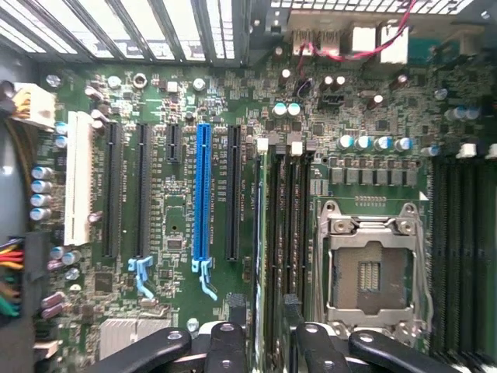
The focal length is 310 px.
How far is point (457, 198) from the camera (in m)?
0.215
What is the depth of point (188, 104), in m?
0.213
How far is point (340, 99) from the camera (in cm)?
20.6
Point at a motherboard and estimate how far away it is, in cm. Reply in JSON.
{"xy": [214, 193], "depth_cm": 21.2}
